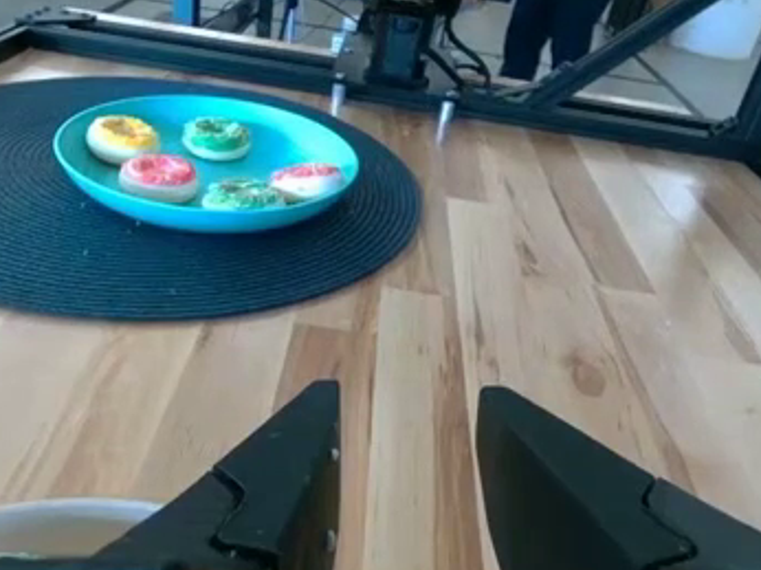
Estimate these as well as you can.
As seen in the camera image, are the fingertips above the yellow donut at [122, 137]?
no
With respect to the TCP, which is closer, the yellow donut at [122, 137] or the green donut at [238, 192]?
green donut
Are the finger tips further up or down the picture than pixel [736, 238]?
down
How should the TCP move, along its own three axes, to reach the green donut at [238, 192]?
left 8.6 cm / down 3.5 cm / forward 33.9 cm
